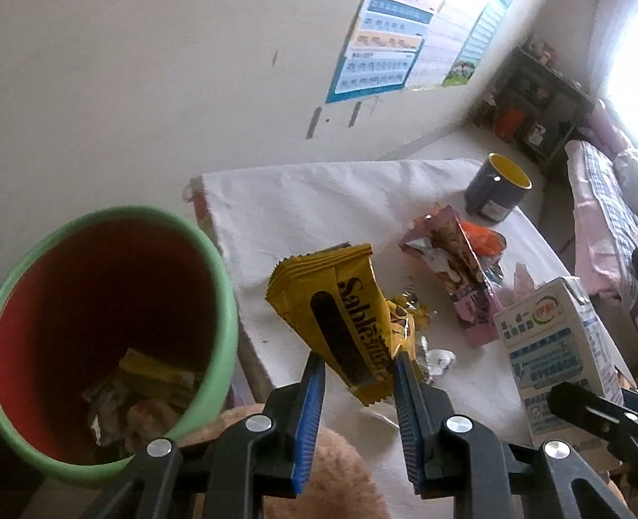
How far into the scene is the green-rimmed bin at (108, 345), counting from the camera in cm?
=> 35.0 cm
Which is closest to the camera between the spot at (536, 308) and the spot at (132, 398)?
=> the spot at (536, 308)
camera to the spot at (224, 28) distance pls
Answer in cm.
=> 36.9 cm
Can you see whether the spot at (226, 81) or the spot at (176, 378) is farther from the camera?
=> the spot at (226, 81)
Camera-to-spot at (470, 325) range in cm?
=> 31.9 cm
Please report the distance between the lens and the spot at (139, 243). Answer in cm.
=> 29.4 cm
